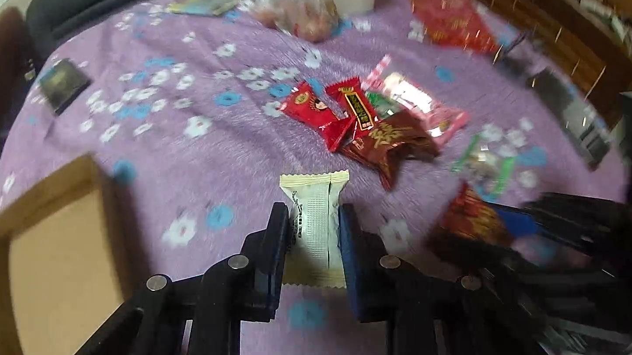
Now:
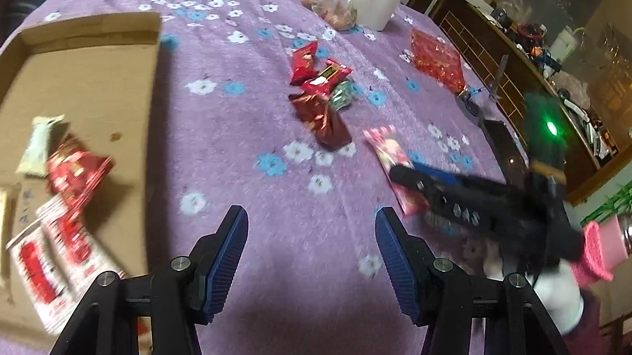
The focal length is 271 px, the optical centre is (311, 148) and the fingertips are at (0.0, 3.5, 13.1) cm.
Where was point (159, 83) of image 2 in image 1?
[132, 249]
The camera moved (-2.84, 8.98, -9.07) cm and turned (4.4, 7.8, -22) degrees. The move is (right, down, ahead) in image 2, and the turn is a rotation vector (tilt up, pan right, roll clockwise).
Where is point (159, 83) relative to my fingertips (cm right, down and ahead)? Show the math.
Same point in image 1: (132, 249)
Lens distortion: too large to triangulate
Depth ≈ 22.8 cm
Right of the camera ≈ -14.8 cm
Down from the camera ≈ -6.4 cm
From the fingertips = (right, down, depth) - fingertips = (-14.8, -6.4, 22.8) - (0.0, 3.5, 13.1) = (-14.8, -9.9, 9.7) cm
Between the fingers? no
